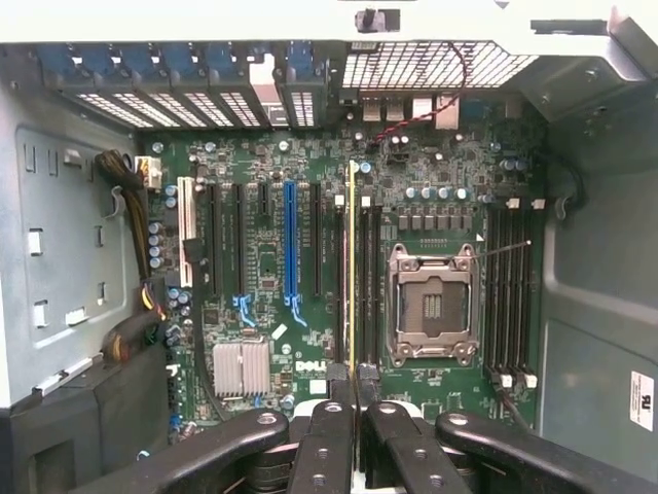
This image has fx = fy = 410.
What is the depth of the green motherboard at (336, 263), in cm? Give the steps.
Physical span ≈ 31.8 cm
Endpoints: (155, 268), (540, 258)
Span in pixels = √((540 − 155)² + (268 − 258)²) = 385 px
Depth = focal length × physical span ÷ span in pixels = 410 × 31.8 ÷ 385 = 33.9 cm
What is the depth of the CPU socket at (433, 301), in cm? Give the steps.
Physical span ≈ 8.4 cm
Endpoints: (433, 256), (433, 357)
Span in pixels = 357 − 256 = 101 px
Depth = focal length × physical span ÷ span in pixels = 410 × 8.4 ÷ 101 = 34.1 cm
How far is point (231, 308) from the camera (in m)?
0.334
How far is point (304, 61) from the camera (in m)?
0.206
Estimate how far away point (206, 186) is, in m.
0.319
